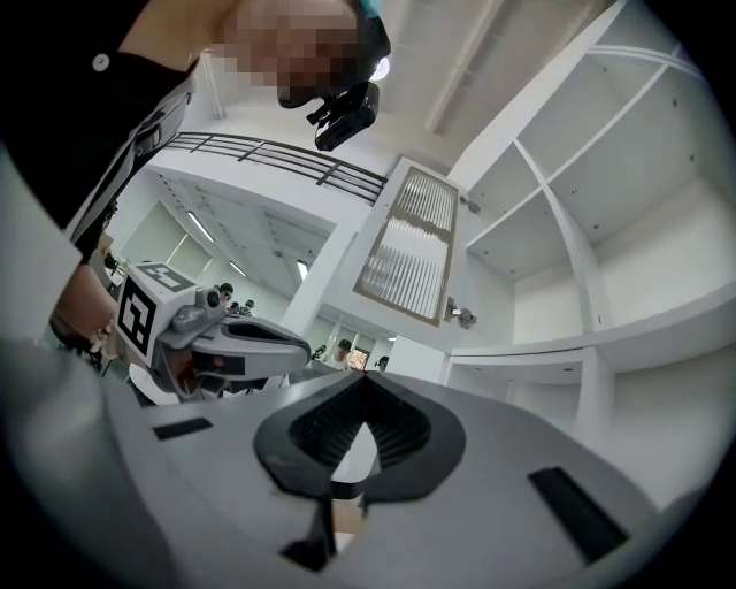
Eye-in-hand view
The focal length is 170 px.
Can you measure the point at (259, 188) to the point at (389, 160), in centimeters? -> 237.9 cm.
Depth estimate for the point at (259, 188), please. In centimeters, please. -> 175.5 cm.
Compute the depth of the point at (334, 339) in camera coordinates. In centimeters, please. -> 476.4 cm.
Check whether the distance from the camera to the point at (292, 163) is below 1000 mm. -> No.
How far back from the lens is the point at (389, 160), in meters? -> 2.849 m.
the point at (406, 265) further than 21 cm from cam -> Yes.
